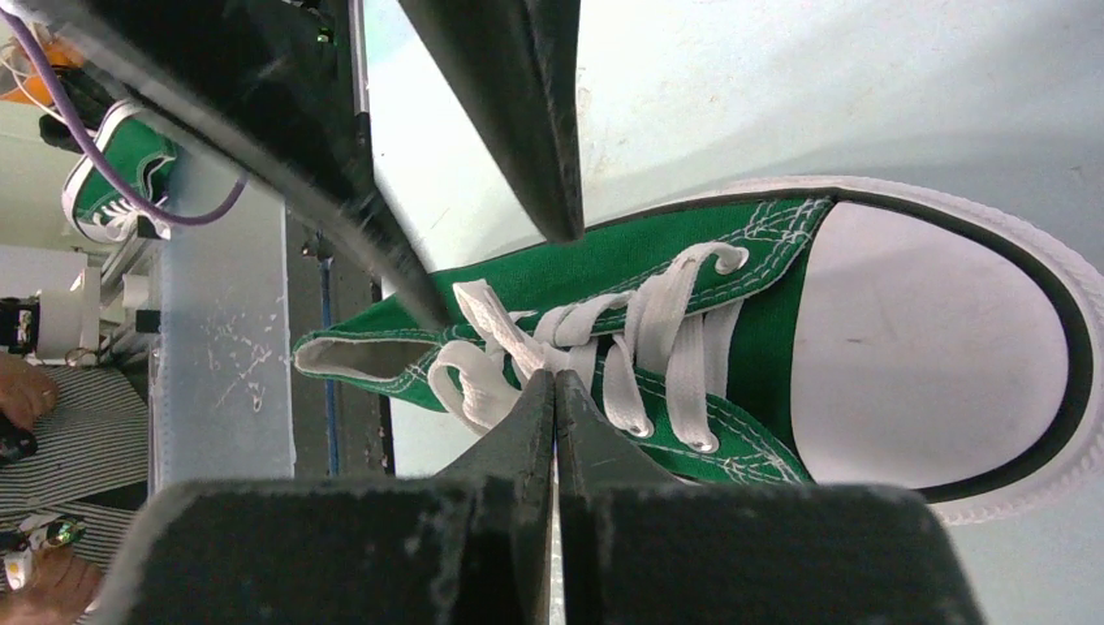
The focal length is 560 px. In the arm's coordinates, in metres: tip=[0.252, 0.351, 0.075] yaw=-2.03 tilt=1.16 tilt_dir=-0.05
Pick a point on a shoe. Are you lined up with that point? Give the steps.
Shoe: pixel (826, 331)
Going straight down, the gripper lands at: (685, 379)
Offset right in the picture ~ 0.062 m
Offset up in the picture ~ 0.010 m
Picture right, in the arm's axes = (cos(yaw), sin(yaw)) = (cos(-2.03), sin(-2.03)) = (-0.443, -0.896)
Picture up, in the arm's axes = (-sin(yaw), cos(yaw)) = (0.896, -0.443)
Move = offset right * picture right + offset up * picture up = 0.062 * (-0.443, -0.896) + 0.010 * (0.896, -0.443) = (-0.019, -0.060) m
Target = tip + move = (0.252, 0.351) + (-0.019, -0.060) = (0.233, 0.291) m
Length of the move = sqrt((-0.019)**2 + (-0.060)**2) = 0.063 m
Lined up (within 0.02 m)? 0.063 >= 0.02, so no
